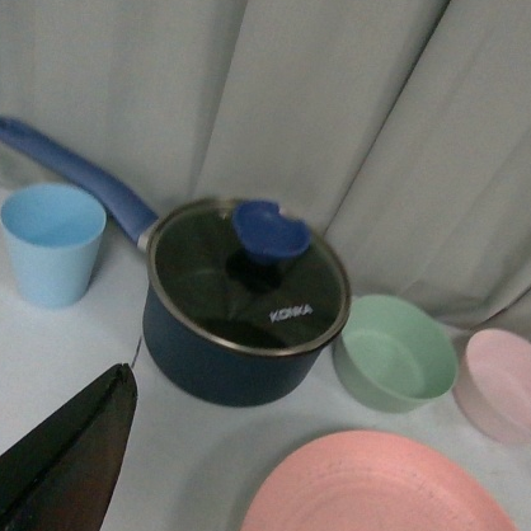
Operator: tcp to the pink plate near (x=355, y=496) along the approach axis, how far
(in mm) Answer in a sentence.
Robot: Projected onto the approach axis, the distance from the fingertips to the pink plate near (x=355, y=496) comes to 167 millimetres.
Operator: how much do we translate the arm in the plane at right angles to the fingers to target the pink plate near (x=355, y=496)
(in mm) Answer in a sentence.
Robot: Along its own axes, the gripper should go toward the pink plate near (x=355, y=496) by 44 millimetres right and 277 millimetres down.
